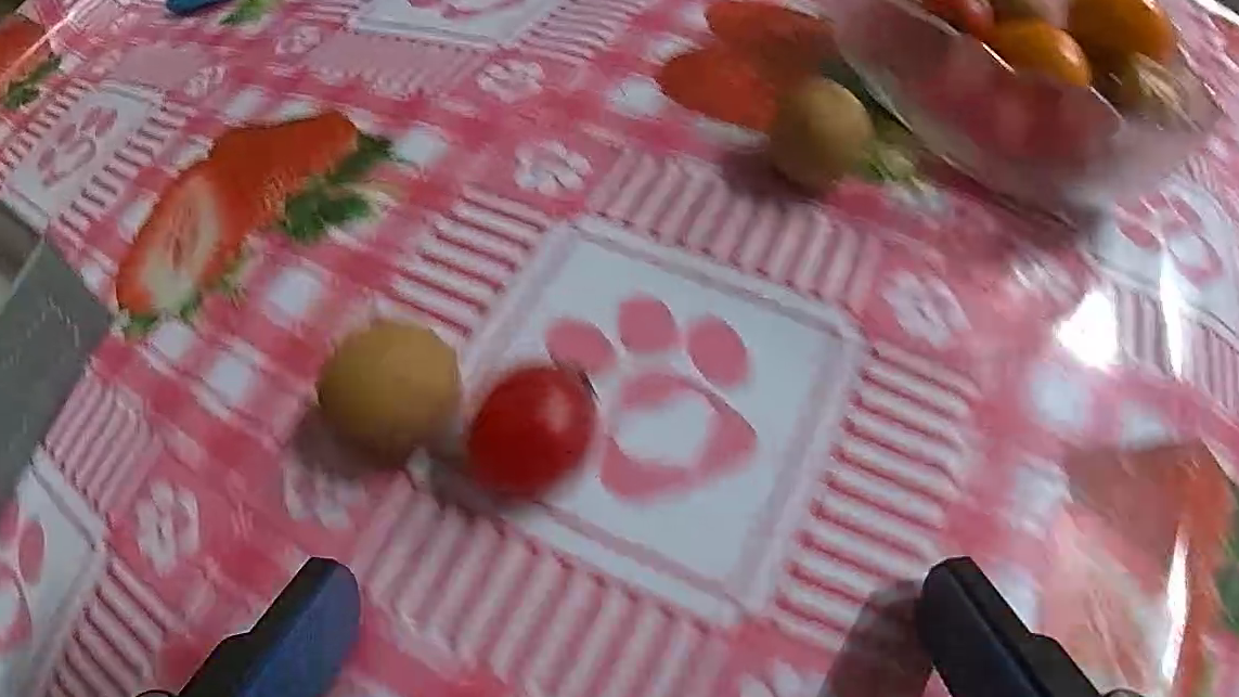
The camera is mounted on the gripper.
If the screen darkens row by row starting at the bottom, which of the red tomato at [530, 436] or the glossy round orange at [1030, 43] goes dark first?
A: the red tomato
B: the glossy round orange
A: the red tomato
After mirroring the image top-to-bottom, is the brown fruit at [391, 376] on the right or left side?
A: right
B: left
B: left
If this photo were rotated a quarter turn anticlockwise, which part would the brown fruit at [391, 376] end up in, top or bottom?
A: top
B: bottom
B: bottom
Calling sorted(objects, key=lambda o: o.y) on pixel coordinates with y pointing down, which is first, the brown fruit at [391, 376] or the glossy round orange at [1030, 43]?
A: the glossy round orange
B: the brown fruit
A: the glossy round orange
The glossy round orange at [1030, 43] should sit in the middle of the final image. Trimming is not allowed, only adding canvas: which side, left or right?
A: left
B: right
B: right
